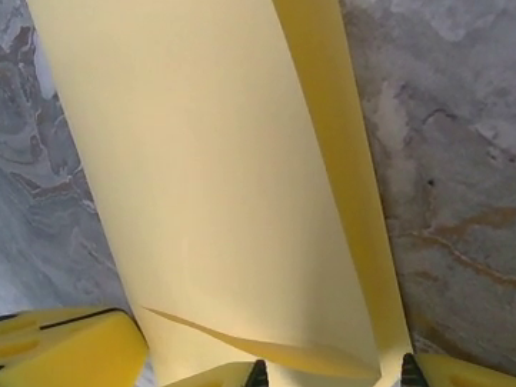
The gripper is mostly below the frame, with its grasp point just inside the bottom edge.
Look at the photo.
Left or right: which way must the jaws travel to line up with the paper near column 196, row 114? Tell me briefly.
Answer:
Confirmed: left.
How much further along its pointing direction must the tool tip go to reach the level of the paper near column 196, row 114, in centimeters? Answer in a sentence.
Answer:
That'd be 3 cm.
How should the TCP move vertically in its camera image, up or down, to point straight at the paper near column 196, row 114? Answer in a sentence.
Answer:
The gripper should go up.
